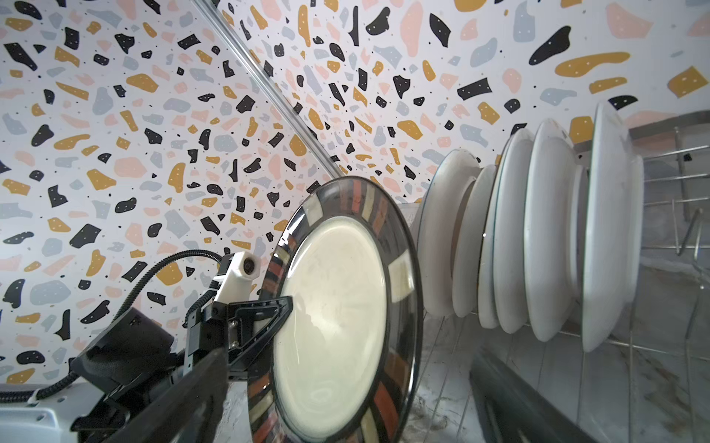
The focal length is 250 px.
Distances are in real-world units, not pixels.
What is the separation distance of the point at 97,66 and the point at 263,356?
0.790 meters

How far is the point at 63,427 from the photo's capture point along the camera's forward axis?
258mm

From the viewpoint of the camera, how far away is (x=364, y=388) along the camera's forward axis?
14.8 cm

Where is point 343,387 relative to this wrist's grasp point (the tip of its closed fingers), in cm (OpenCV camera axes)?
(-0.3, 5.7, 7.5)

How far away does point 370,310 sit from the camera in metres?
0.167

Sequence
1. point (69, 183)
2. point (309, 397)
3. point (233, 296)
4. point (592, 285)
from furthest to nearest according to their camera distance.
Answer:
point (69, 183), point (233, 296), point (309, 397), point (592, 285)

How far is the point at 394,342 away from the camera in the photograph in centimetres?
13.4

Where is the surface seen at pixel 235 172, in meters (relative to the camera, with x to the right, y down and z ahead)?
(-0.341, -0.131, 0.743)

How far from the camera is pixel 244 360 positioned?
0.250 metres

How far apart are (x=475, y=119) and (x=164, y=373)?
22.81 inches

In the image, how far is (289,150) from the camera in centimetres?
82.0

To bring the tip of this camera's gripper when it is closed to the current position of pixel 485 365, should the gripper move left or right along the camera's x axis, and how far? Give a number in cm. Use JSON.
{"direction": "right", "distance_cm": 4.7}

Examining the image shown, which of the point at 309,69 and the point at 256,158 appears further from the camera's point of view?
the point at 256,158

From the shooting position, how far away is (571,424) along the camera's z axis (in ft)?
0.197

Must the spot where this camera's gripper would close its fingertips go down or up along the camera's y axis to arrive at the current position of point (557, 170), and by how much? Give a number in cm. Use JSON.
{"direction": "up", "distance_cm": 8.5}

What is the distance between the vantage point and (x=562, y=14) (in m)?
0.298

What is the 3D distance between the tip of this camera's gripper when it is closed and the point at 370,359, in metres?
0.066

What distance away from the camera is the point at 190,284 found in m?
0.682

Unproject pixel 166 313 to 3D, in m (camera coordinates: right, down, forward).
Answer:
(-0.484, 0.233, 0.654)

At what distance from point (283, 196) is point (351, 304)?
2.203 ft

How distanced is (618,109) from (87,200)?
3.317 feet

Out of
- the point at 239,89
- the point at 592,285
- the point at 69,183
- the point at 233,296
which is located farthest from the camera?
the point at 239,89

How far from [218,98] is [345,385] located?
80.1 centimetres

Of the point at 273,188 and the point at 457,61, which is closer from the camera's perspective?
the point at 457,61

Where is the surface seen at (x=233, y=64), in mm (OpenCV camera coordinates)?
(-346, -435, 739)

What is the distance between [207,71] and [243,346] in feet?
2.467
